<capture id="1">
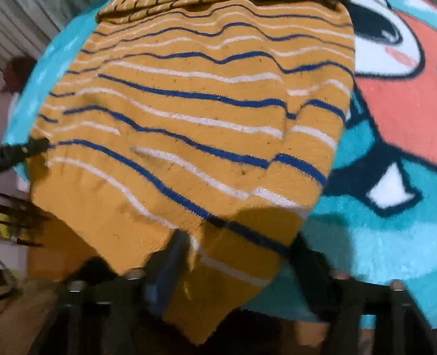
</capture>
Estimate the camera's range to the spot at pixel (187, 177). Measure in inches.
6 in
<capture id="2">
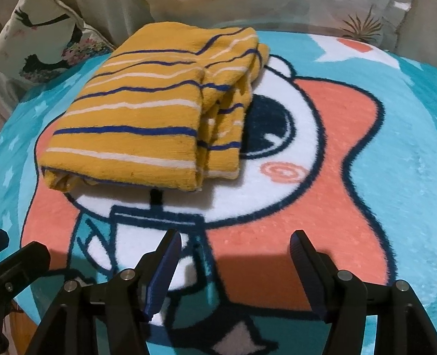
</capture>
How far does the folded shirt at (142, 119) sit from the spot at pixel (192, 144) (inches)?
2 in
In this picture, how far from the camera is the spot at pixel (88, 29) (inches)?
12 in
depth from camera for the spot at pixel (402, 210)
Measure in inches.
5 in
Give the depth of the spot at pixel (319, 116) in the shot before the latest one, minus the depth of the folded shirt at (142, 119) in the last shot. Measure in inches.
-1 in
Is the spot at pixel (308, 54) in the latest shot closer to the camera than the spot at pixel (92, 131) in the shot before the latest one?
no
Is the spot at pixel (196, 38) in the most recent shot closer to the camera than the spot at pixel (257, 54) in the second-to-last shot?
no
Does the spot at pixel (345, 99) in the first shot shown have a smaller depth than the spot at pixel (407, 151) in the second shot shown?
yes
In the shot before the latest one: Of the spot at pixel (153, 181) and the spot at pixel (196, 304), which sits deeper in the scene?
the spot at pixel (153, 181)
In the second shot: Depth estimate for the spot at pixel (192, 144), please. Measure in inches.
5 in
